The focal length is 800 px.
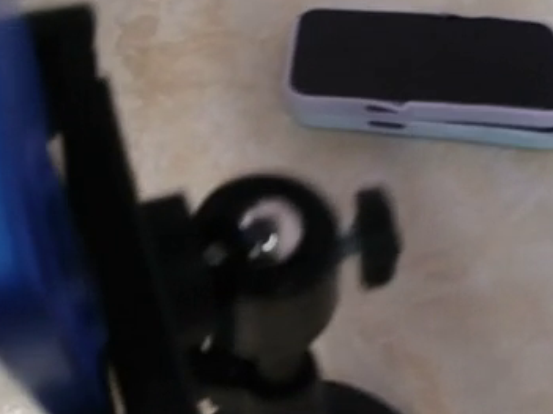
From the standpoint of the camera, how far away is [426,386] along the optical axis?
0.341 meters

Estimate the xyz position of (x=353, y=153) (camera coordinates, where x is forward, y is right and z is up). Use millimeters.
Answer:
(418, 40, 28)

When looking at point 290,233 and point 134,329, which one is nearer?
point 134,329

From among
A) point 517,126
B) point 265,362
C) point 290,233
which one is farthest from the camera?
point 517,126

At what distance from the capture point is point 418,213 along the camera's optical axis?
394 mm

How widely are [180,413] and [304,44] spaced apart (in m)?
0.344

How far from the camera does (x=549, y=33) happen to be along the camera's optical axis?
16.83 inches

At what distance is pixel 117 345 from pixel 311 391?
91mm

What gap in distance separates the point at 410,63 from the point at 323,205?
29.1cm

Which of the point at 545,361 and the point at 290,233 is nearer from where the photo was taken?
the point at 290,233

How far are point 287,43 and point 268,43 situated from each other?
1.1 centimetres

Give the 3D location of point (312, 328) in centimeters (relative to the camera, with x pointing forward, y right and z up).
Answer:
(15.7, 0.7, -2.4)

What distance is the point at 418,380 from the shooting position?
0.343 metres

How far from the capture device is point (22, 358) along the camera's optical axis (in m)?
0.080

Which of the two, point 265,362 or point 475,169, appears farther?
point 475,169

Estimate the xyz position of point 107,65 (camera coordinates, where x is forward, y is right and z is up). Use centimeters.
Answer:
(47.0, -10.0, 8.4)

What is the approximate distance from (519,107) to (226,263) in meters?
0.295

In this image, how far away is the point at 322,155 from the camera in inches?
16.50

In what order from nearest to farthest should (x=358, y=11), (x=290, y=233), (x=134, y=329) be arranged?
(x=134, y=329) → (x=290, y=233) → (x=358, y=11)

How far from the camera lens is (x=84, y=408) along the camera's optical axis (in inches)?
3.93

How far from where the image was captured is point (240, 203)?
0.144 metres

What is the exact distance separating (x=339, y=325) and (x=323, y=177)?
85 millimetres

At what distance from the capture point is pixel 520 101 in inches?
15.74
